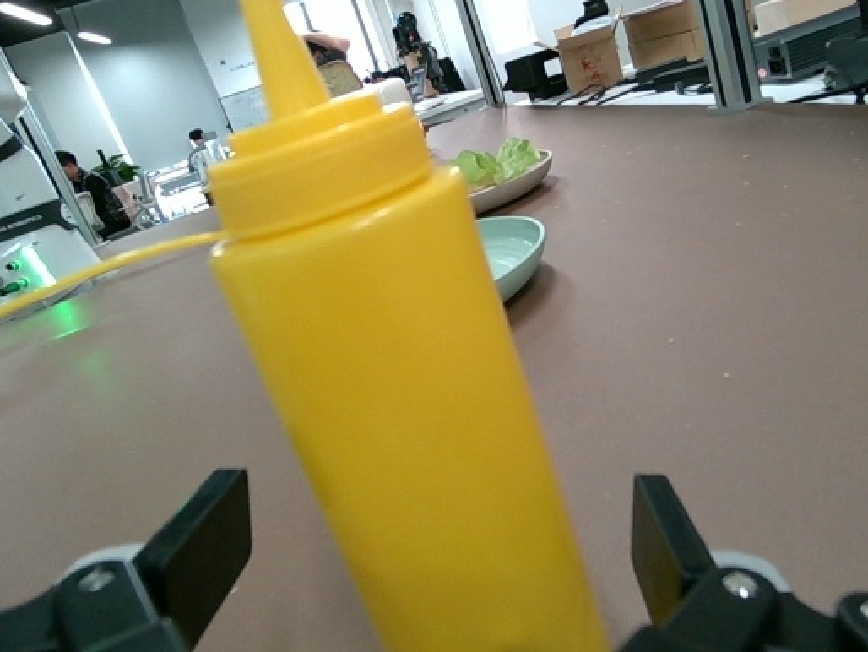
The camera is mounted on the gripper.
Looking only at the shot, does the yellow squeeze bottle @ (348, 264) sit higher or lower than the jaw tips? higher
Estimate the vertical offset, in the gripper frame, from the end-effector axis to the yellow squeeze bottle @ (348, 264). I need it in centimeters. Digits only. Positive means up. 6.5
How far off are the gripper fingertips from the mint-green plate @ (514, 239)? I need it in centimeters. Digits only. 34.6
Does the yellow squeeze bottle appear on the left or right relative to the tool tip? left
